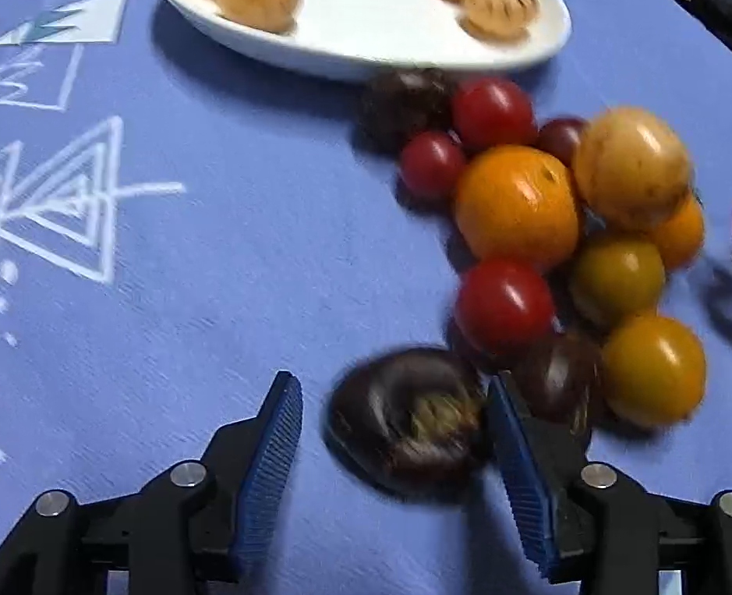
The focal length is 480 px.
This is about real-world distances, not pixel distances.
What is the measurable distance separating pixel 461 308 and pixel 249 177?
9.7 cm

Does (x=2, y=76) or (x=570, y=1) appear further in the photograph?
(x=570, y=1)

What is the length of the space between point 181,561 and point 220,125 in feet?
0.586

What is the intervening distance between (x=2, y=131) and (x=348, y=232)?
0.183 meters

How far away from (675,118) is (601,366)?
235 mm

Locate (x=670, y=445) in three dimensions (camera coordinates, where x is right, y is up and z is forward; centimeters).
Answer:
(10.8, -5.6, 14.2)

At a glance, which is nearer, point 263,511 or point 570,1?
point 263,511

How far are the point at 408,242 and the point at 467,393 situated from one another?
72 mm

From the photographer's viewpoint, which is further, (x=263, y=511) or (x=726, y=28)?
(x=726, y=28)

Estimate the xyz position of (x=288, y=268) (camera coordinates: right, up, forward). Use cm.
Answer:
(-2.6, 1.0, 16.2)

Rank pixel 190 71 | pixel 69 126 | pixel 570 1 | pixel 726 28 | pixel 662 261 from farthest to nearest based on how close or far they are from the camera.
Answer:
pixel 726 28, pixel 570 1, pixel 190 71, pixel 69 126, pixel 662 261

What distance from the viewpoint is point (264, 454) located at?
0.092 metres

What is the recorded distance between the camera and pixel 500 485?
13.2cm

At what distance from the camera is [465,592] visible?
0.374 feet

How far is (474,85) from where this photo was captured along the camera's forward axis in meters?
0.164

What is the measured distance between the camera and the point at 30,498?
10.8cm

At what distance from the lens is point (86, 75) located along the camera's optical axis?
202mm

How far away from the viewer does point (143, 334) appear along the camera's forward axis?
5.58 inches

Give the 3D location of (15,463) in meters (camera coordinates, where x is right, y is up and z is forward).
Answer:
(-0.108, -0.053, 0.112)

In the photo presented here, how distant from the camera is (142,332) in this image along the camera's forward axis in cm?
14.2

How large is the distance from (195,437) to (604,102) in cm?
28.1

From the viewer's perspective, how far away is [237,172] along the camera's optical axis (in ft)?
0.591

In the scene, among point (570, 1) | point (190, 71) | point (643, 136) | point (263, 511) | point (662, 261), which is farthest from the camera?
point (570, 1)
